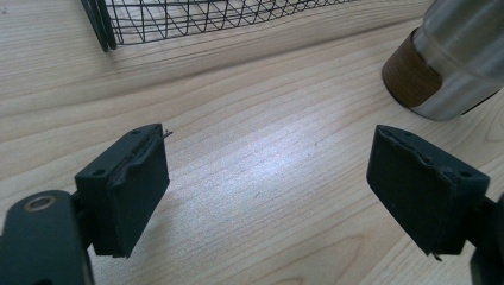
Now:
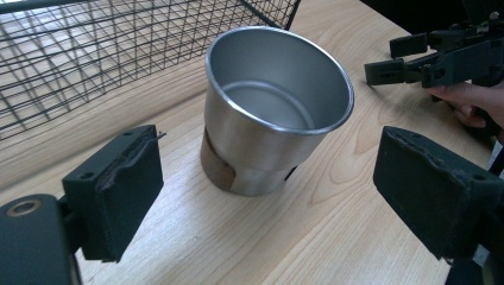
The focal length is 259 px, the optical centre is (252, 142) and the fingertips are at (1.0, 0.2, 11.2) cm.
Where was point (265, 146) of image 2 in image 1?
out of view
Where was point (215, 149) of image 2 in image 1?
[423, 54]
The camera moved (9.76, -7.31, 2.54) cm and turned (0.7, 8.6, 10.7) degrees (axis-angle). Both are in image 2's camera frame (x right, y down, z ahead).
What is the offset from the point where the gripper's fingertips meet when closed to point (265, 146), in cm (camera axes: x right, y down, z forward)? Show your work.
Same point in image 1: out of view, so can't triangulate
Depth by eye ≈ 12.1 cm
Right of the camera = (x - centre x) × depth / focal length = (265 - 252) × 12.1 / 259 = 0.6 cm
Down from the camera = (y - centre y) × depth / focal length = (146 - 142) × 12.1 / 259 = 0.2 cm
Offset = (right, down, depth) - fingertips = (0.6, 0.2, 12.1) - (1.0, 0.2, 11.2) = (-0.4, 0.0, 0.9) cm
Between the fingers? maybe
